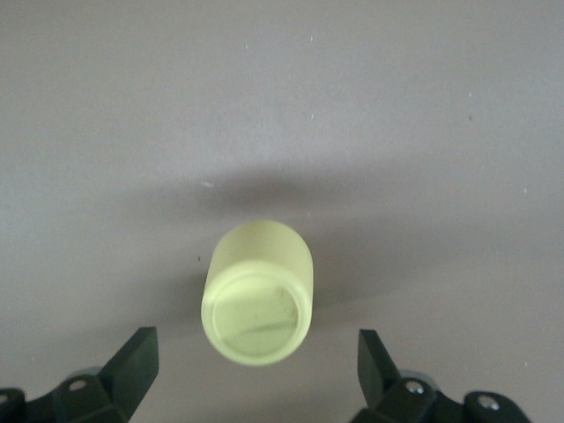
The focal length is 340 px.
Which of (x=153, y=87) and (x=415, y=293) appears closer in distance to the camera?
(x=153, y=87)

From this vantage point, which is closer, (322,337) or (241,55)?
(241,55)

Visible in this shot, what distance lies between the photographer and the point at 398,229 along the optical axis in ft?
0.838

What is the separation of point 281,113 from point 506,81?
165mm

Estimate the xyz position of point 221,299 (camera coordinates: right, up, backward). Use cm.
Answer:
(-3.1, -4.3, -17.0)

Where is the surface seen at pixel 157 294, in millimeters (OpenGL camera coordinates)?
(-95, -62, -255)

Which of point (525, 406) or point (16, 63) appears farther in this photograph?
point (525, 406)

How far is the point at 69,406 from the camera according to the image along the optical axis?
0.317 ft

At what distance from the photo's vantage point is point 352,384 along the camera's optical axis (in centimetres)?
26.8

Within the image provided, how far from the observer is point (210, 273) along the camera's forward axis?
0.188 metres

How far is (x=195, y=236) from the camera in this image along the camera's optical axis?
0.824 feet

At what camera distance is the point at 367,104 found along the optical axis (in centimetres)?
24.4

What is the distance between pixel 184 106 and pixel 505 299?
28.4 cm

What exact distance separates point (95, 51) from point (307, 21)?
0.149 m

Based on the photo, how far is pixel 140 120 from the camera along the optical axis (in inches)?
9.46

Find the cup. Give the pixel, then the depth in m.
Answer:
[259,304], 0.171 m

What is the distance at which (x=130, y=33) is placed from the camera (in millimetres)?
233

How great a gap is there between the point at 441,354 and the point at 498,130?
177 millimetres
